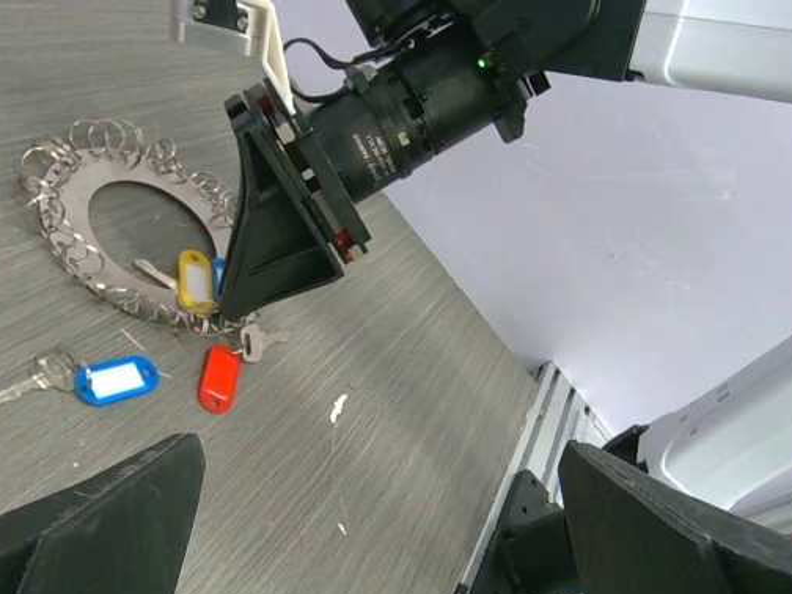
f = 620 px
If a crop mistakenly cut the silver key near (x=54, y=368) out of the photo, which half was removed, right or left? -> Left.
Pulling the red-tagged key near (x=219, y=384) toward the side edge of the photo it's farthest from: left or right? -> Right.
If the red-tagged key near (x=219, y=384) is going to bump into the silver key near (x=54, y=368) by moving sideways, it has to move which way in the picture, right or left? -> Left.
